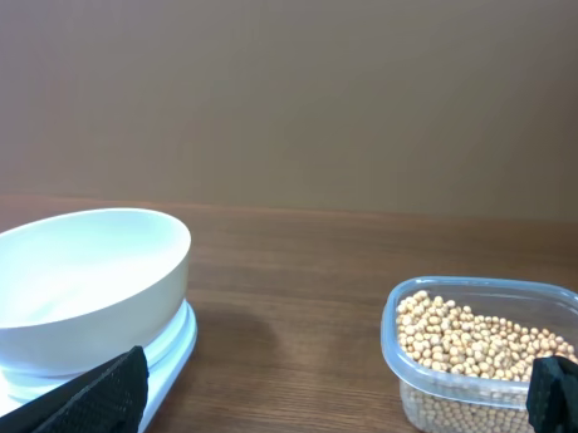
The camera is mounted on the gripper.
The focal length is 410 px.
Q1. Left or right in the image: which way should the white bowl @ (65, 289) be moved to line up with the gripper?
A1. right

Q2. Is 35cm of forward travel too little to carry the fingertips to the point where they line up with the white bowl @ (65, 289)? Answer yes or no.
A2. no

